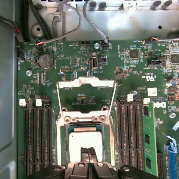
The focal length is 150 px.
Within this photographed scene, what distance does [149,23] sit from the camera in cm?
23.0

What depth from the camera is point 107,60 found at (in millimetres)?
206

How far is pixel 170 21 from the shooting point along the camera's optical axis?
0.233 meters

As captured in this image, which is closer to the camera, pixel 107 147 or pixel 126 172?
pixel 126 172

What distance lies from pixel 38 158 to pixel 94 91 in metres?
0.115

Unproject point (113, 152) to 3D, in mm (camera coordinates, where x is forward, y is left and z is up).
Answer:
(196, -32, -82)

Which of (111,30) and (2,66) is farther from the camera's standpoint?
(111,30)

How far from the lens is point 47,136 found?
7.47 inches

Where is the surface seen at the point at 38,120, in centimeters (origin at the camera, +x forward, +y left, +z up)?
(18.9, 6.7, -4.1)

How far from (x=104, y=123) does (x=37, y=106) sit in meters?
0.089

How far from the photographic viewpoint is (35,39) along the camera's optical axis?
0.216 m

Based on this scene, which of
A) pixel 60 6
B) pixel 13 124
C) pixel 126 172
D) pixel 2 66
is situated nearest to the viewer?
pixel 126 172

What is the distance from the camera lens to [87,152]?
14.5cm

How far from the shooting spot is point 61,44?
204 millimetres

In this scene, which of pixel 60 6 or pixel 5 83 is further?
pixel 60 6

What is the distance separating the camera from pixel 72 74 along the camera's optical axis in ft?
0.659

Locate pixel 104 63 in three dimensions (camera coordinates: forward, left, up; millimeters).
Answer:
(205, -20, 36)

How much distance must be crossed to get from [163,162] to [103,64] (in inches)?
6.10

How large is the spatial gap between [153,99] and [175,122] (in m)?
0.043

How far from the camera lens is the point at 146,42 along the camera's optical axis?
0.684 feet

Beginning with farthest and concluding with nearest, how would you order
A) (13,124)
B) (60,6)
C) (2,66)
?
1. (60,6)
2. (13,124)
3. (2,66)

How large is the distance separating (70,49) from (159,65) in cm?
12.4
